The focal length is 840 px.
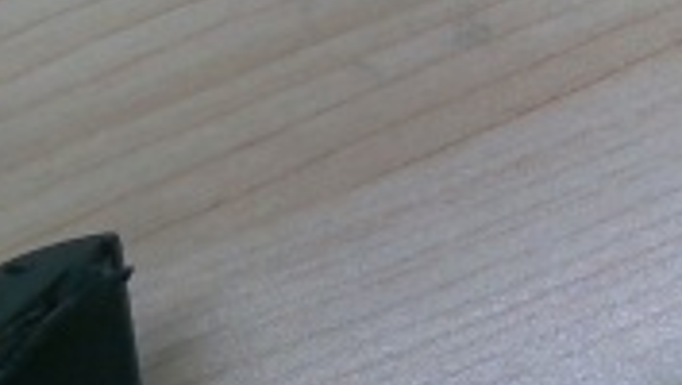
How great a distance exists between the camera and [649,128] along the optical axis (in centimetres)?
11.0

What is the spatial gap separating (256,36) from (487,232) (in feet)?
0.151

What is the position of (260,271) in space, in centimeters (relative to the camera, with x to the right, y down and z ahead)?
(-1.0, 1.0, 10.8)

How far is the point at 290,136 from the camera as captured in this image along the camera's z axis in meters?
0.117

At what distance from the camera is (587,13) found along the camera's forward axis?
0.120 m

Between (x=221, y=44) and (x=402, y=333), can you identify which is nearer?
(x=402, y=333)

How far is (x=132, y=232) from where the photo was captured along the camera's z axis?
113 millimetres

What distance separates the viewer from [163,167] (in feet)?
0.385

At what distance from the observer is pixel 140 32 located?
0.128 metres

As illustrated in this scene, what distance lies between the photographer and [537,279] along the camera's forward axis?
102 millimetres

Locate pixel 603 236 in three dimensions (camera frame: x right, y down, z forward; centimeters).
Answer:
(3.4, 0.6, 10.4)

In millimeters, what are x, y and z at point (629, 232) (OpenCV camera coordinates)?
(37, 5, 103)

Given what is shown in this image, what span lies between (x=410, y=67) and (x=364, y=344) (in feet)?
0.135

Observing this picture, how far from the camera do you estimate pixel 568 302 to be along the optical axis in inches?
3.95

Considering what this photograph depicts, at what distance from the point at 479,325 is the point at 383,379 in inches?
0.52

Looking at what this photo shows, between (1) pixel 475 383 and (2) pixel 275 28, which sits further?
(2) pixel 275 28

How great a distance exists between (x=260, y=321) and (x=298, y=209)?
1.6 centimetres

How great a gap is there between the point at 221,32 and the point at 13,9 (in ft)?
0.106

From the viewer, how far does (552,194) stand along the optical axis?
0.352 feet
